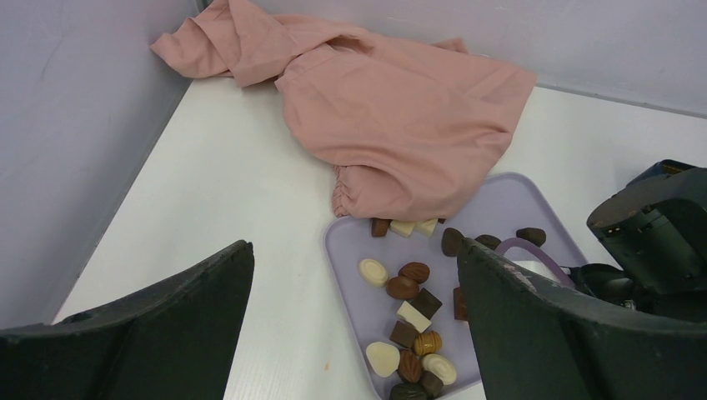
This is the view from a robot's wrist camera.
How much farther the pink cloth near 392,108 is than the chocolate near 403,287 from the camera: 8.8cm.
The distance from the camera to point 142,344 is 7.2cm.
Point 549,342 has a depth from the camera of 7.7cm.
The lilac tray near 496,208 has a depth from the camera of 48.2cm.
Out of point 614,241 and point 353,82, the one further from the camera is point 353,82.
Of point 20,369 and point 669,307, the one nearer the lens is point 20,369.
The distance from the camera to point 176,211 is 43.5cm.
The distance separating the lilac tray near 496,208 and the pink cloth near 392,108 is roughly 19.4cm.
